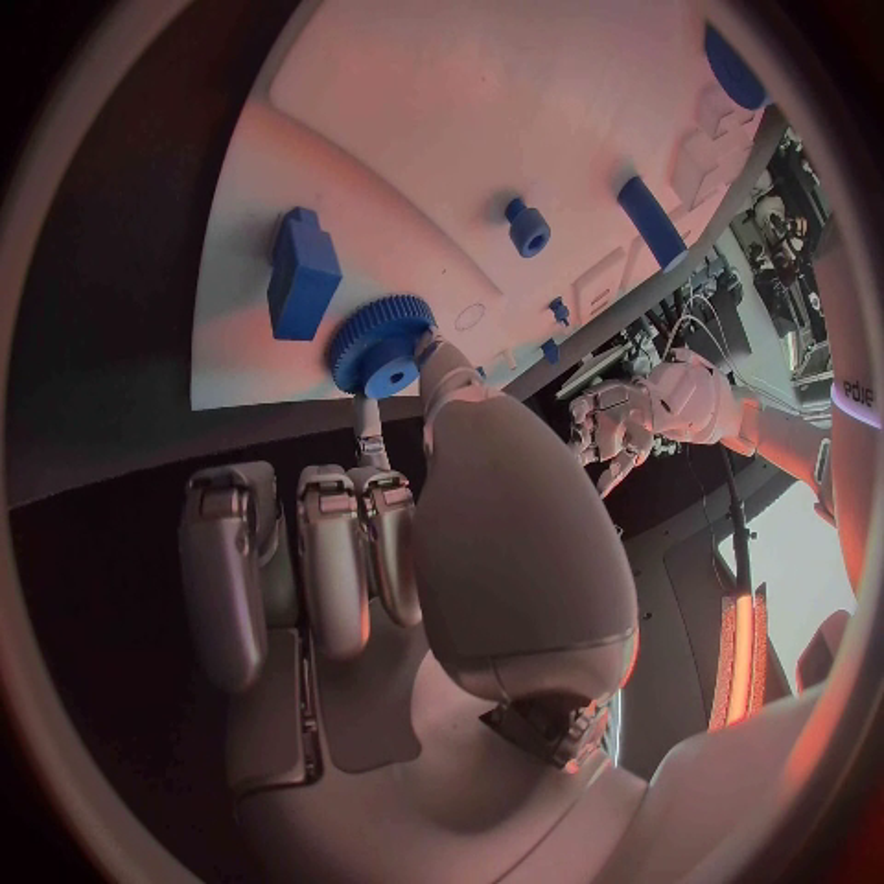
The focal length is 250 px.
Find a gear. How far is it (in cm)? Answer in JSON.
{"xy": [382, 343], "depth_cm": 11.3}
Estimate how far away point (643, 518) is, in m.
2.190
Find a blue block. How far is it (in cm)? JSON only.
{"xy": [302, 271], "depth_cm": 4.7}
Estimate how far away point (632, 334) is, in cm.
113.8
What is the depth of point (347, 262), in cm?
7.8
